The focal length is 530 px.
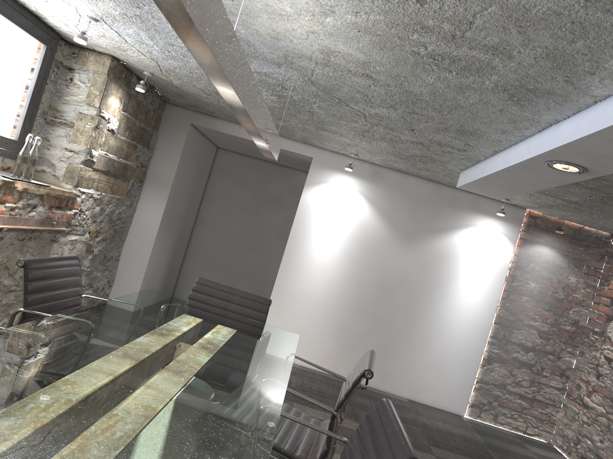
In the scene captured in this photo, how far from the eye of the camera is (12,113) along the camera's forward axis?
144 inches

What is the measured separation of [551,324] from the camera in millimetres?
4008

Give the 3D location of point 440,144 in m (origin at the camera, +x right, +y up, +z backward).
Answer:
(0.95, 0.60, -3.74)

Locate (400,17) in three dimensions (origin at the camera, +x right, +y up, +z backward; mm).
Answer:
(352, 795, -1984)

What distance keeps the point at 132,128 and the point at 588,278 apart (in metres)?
3.87

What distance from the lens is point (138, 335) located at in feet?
6.70

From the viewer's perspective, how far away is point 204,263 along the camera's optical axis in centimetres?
673

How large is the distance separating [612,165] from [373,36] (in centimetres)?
133

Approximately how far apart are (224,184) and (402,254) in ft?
8.52

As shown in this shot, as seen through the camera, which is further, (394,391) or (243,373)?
(394,391)

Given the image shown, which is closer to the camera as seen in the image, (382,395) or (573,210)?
(573,210)

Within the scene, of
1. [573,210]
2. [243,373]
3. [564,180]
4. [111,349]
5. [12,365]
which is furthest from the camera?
[573,210]

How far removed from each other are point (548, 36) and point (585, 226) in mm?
2561

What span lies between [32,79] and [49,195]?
0.86 metres

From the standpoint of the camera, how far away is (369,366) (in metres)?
2.13

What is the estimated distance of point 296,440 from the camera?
87.6 inches

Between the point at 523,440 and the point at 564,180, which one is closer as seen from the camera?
the point at 564,180

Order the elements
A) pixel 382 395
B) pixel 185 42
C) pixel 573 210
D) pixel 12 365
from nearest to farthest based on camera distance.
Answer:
pixel 185 42 < pixel 12 365 < pixel 573 210 < pixel 382 395

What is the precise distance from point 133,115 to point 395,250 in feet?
9.11

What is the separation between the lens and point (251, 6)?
2306mm

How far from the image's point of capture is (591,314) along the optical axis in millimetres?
3505

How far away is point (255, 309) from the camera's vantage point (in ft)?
10.3

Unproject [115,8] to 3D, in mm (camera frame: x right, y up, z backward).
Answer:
(-1041, 1208, -2899)
